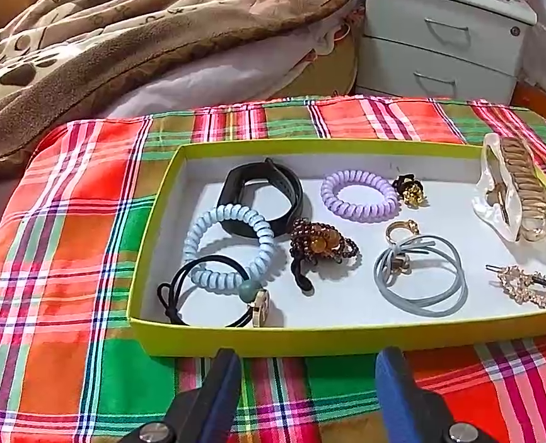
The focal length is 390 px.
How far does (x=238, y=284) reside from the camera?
21.2cm

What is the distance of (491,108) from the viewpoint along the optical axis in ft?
1.26

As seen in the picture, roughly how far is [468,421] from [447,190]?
177mm

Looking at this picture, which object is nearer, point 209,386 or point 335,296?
point 209,386

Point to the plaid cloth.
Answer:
(47, 329)

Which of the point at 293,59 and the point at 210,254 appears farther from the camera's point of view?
the point at 293,59

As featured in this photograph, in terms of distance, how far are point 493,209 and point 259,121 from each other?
0.21m

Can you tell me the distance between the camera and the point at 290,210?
23.9 centimetres

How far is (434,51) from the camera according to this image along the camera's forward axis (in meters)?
0.79

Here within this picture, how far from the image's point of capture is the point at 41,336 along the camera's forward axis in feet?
0.64

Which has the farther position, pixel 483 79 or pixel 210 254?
pixel 483 79

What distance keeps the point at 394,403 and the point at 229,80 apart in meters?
0.56

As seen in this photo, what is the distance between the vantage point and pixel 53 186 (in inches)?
11.53

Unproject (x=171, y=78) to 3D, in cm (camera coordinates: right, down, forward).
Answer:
(-14.5, -20.3, 51.0)

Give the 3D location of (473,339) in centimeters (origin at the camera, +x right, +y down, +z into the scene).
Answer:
(10.4, 6.0, 17.6)

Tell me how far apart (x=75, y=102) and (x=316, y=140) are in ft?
1.16

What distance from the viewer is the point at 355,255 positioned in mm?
223

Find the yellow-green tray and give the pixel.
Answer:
[312,339]

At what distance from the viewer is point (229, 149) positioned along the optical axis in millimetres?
275
